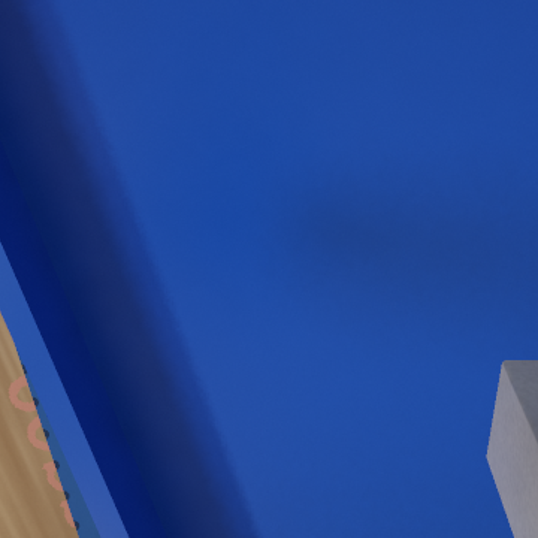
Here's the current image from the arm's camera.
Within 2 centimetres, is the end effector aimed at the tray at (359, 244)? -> No
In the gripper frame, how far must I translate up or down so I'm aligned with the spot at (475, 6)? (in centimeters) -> Up: 3.8 centimetres
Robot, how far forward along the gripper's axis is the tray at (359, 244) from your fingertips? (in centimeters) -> 9.3 centimetres
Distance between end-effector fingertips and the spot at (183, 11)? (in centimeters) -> 11.2 centimetres
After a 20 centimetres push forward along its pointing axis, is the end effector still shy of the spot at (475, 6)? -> No
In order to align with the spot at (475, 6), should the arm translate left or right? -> Right
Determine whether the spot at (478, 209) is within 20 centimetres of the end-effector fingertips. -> Yes
